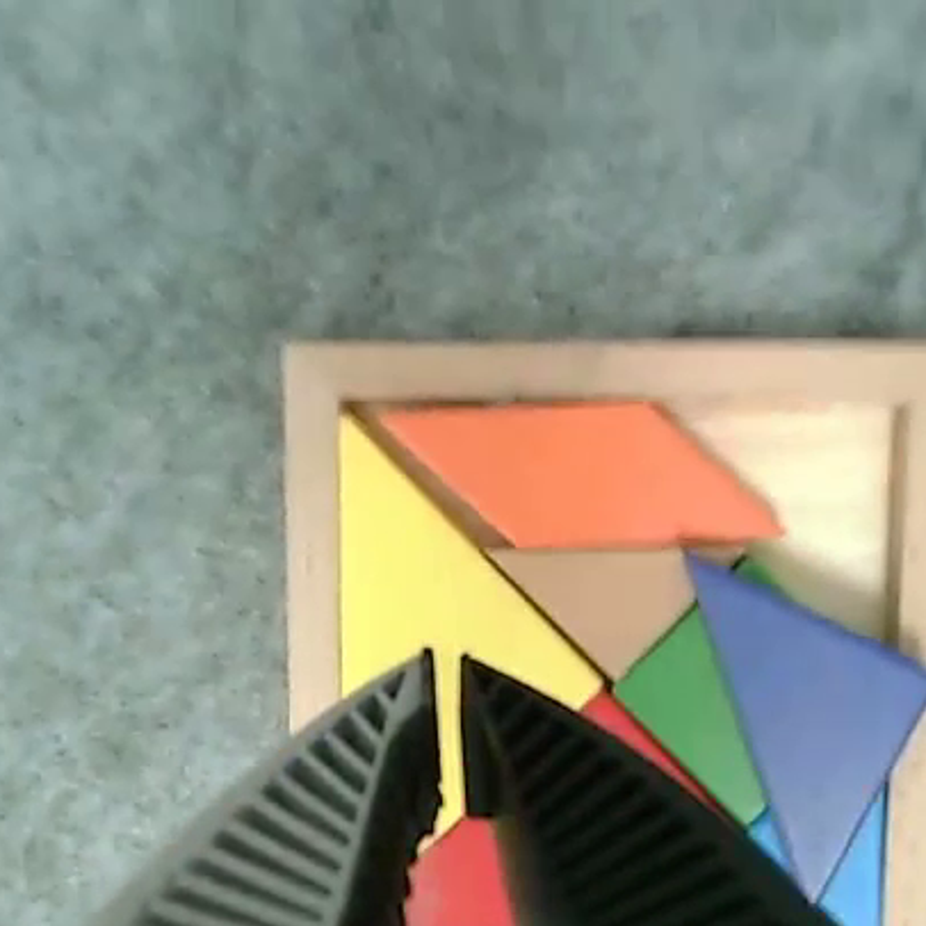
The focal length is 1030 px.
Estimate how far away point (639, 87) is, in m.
0.183
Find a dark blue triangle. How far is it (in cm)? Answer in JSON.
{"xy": [806, 696], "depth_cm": 17.8}
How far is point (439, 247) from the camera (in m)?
0.189
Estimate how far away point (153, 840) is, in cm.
21.0
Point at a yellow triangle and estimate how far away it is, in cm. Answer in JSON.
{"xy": [393, 582], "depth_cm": 18.6}
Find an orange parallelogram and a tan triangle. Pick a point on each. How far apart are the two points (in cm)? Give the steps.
Orange parallelogram: pixel (564, 466), depth ≈ 18.2 cm
Tan triangle: pixel (605, 605), depth ≈ 18.4 cm
Difference across the image ≈ 2.6 cm
Depth difference = 18.4 − 18.2 = 0.2 cm
Straight-line distance = √(difference across the image² + depth difference²) = √(2.6² + 0.2²) = 2.6 cm
